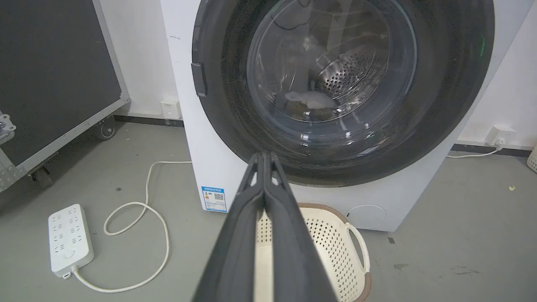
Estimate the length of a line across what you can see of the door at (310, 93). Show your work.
Actual size ≈ 48.5 cm
Edges: (197, 93), (477, 93)
Size in pixels = 477 − 197 = 280 px
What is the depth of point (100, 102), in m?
0.93
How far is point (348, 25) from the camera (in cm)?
35.4
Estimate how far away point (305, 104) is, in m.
0.46
